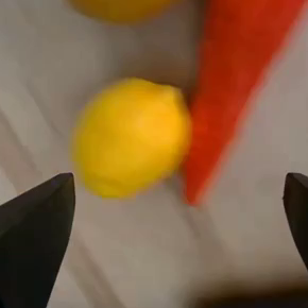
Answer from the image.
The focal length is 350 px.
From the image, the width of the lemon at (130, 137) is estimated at 7 cm.
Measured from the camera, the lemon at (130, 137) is 17 cm away.
